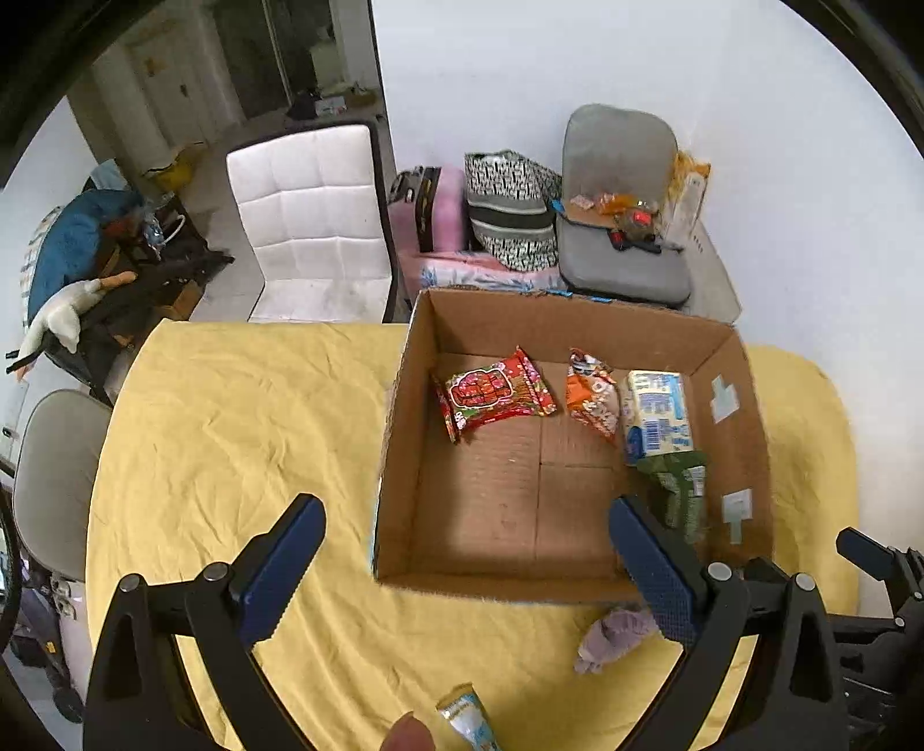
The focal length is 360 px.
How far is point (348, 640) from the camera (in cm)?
26.9
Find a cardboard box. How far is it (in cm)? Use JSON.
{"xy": [502, 515], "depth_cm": 32.3}
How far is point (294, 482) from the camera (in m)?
0.340
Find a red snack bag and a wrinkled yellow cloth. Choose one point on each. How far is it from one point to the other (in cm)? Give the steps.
Red snack bag: pixel (505, 389), depth ≈ 34.6 cm
Wrinkled yellow cloth: pixel (232, 418), depth ≈ 36.9 cm
Gap across the image ≈ 32.7 cm
Depth gap = 36.9 - 34.6 = 2.3 cm
Straight-line distance = √(gap across the image² + depth gap²) = √(32.7² + 2.3²) = 32.8 cm
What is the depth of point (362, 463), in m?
0.352
